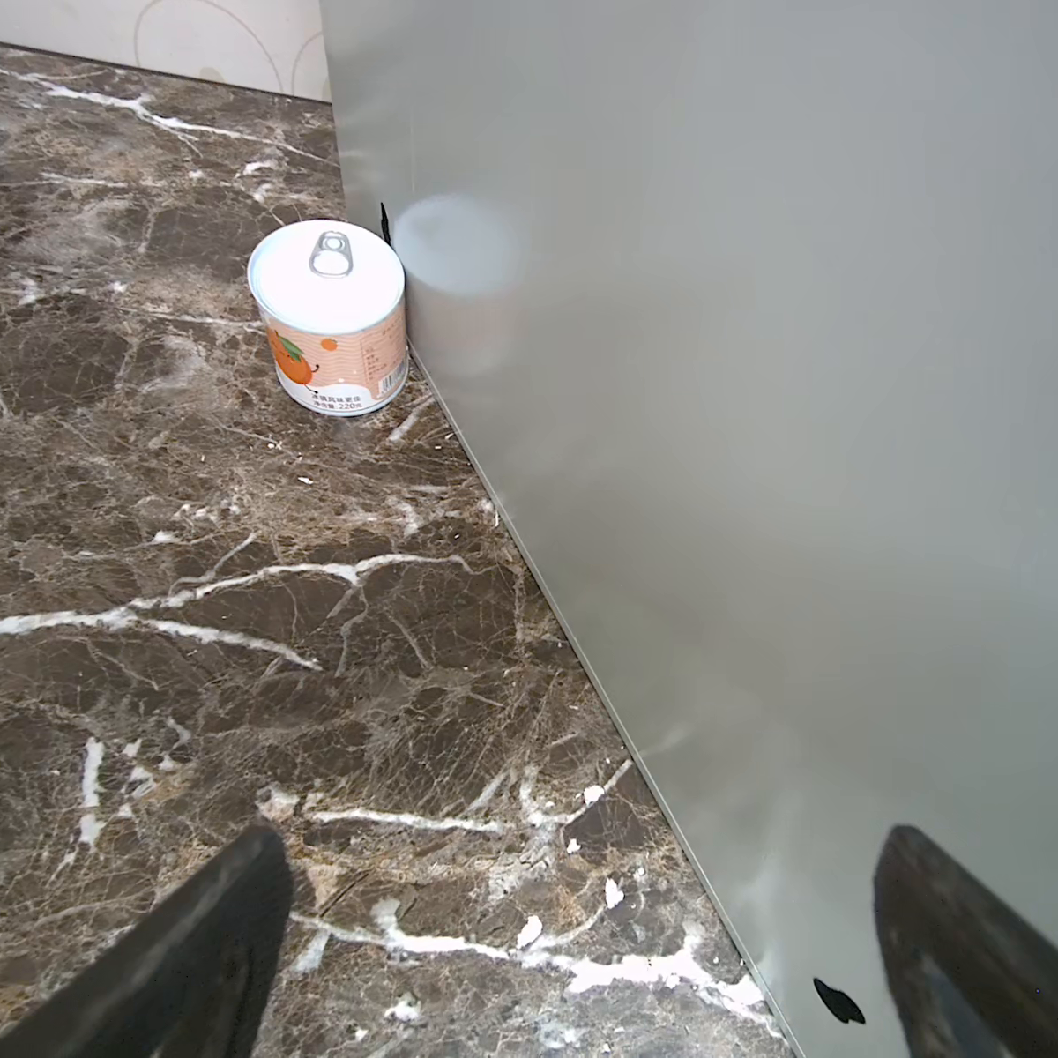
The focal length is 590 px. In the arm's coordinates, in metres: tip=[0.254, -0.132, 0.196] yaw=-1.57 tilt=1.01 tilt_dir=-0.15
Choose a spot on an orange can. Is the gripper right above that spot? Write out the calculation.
Orange can: at (327, 316)
Where the gripper would land: (474, 890)
Gap right in the picture ≈ -0.096 m
Gap up in the picture ≈ 0.234 m
Picture right, in the arm's axes = (cos(yaw), sin(yaw)) = (cos(-1.57), sin(-1.57)) = (0.001, -1.000)
Picture up, in the arm's axes = (-sin(yaw), cos(yaw)) = (1.000, 0.001)
Move = gap right · picture right + gap up · picture up = -0.096 · (0.001, -1.000) + 0.234 · (1.000, 0.001) = (0.234, 0.096) m
Target = tip + move = (0.254, -0.132) + (0.234, 0.096) = (0.488, -0.036) m
Distance to move = √(0.234² + 0.096²) = 0.253 m
Lined up (within 0.02 m)? 0.253 ≥ 0.02, so no
